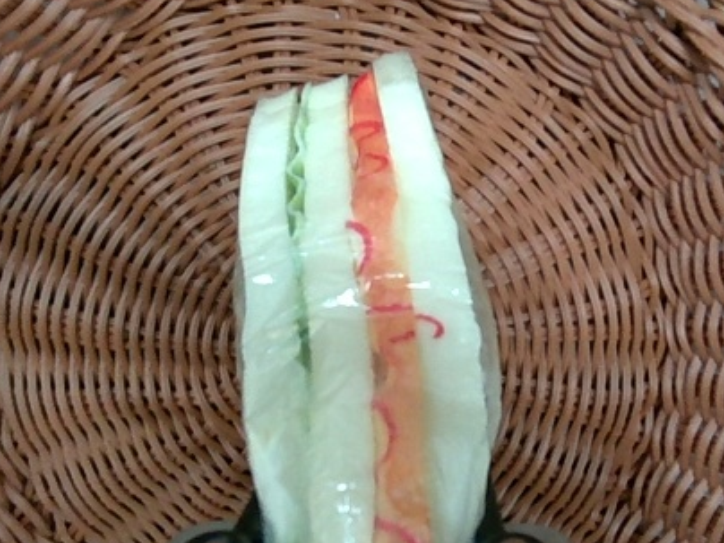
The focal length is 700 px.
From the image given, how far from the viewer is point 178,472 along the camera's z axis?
0.766 ft

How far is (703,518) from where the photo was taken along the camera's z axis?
192mm

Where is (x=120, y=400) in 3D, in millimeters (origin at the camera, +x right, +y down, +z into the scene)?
(-77, 42, 232)

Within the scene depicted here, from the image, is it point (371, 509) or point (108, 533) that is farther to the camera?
point (108, 533)

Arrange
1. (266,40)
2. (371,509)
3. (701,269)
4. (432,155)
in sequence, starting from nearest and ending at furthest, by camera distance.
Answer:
(371,509)
(432,155)
(701,269)
(266,40)

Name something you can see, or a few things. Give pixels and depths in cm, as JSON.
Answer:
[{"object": "sandwich", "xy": [362, 405], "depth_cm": 13.1}]

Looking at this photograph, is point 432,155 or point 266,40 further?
point 266,40

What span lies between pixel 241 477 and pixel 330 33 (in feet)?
0.47

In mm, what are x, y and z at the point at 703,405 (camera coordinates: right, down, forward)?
(103, 41, 199)

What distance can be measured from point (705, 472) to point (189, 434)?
162mm

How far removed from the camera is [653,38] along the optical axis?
17.1cm

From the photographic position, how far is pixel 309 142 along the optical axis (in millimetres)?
162

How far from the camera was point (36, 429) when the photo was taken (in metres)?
0.24

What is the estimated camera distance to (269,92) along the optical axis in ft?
0.70

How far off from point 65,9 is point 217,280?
0.09 metres

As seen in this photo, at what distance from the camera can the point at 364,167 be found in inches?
6.08

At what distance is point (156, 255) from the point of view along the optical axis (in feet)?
0.74

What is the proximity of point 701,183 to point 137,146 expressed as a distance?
167 millimetres
